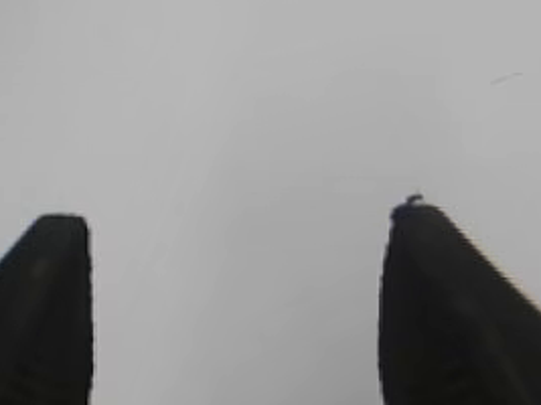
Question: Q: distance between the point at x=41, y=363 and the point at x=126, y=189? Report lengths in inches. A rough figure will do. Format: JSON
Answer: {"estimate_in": 10}

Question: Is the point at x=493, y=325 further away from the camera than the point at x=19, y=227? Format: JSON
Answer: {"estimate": false}

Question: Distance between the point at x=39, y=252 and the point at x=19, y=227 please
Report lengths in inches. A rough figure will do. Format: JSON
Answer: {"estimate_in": 10}

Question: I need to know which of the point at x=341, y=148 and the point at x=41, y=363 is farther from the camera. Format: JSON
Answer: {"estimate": "point at x=341, y=148"}

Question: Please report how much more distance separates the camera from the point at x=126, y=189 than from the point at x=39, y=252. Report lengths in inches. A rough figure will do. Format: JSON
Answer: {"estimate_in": 10}

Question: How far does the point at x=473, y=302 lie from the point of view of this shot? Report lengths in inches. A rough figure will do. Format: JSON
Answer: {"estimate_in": 4}

